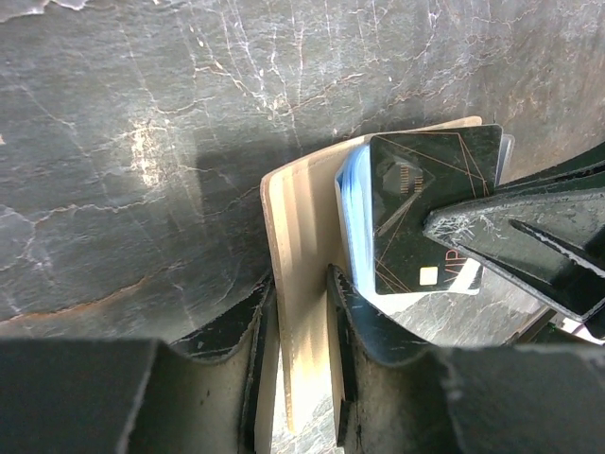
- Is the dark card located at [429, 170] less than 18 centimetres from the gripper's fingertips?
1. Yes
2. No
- 1
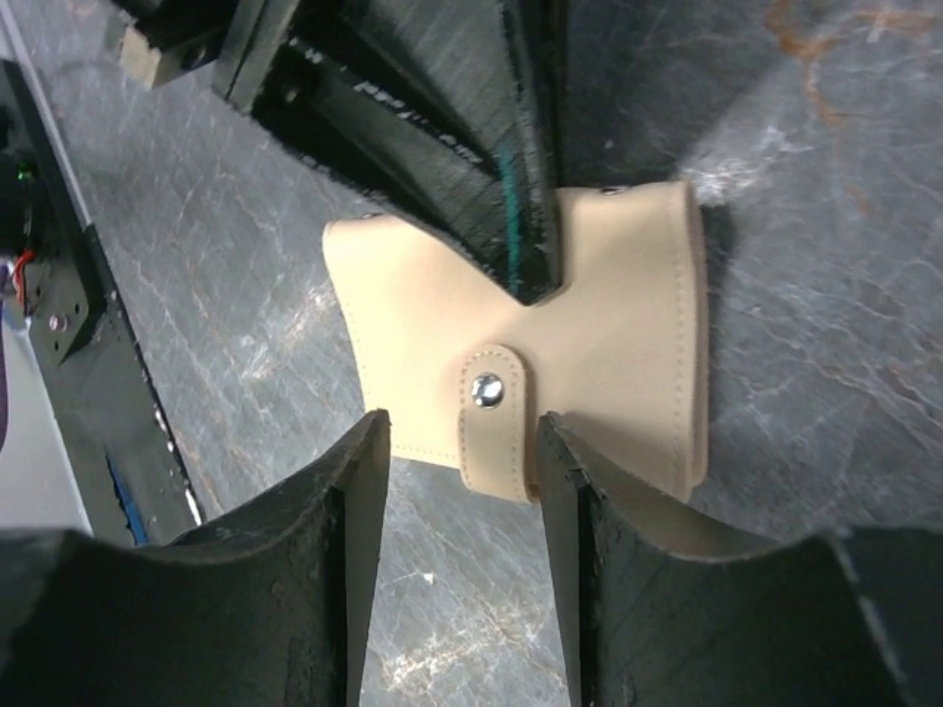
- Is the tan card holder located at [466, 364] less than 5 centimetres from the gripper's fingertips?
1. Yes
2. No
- 1
